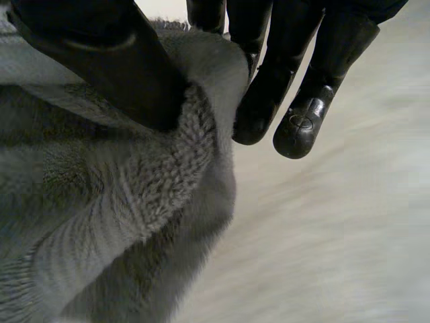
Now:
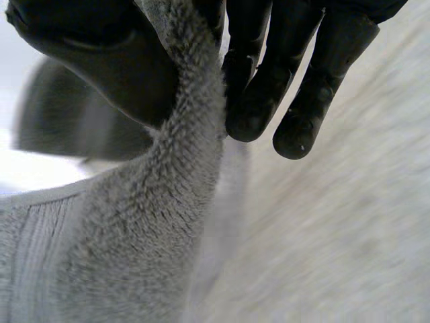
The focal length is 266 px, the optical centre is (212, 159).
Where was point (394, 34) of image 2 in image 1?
[318, 143]
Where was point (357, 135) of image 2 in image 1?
[265, 224]
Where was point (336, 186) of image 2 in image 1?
[233, 269]
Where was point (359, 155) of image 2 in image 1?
[261, 244]
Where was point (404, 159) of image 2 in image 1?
[295, 260]
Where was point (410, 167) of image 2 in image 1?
[298, 270]
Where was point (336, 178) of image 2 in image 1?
[235, 261]
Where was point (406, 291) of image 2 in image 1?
out of view
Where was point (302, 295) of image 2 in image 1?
out of view
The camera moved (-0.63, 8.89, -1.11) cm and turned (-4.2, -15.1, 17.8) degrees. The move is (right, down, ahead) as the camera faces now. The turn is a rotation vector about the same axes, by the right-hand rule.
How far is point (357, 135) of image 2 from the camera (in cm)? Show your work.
Same point in image 1: (265, 224)
Lens distortion: small
Without the rotation = (265, 224) rotated by (4.2, 15.1, -17.8) degrees = (358, 177)
Shift in y = 177 - 135 = 42 px
Pixels from centre = 177 - 159 = 18 px
Depth = (focal length × move down - pixels from centre × move ahead) / shift = (266 × 8.89 - 18 × (-1.11)) / 42 = (2364.74 - (-19.98)) / 42 = 2384.72 / 42 = 56.8 cm
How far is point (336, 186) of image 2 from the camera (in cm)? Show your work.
Same point in image 1: (233, 269)
Lens distortion: small
Without the rotation = (233, 269) rotated by (4.2, 15.1, -17.8) degrees = (336, 231)
Shift in y = 231 - 186 = 45 px
Pixels from centre = 231 - 159 = 72 px
Depth = (focal length × move down - pixels from centre × move ahead) / shift = (266 × 8.89 - 72 × (-1.11)) / 45 = (2364.74 - (-79.92)) / 45 = 2444.66 / 45 = 54.3 cm
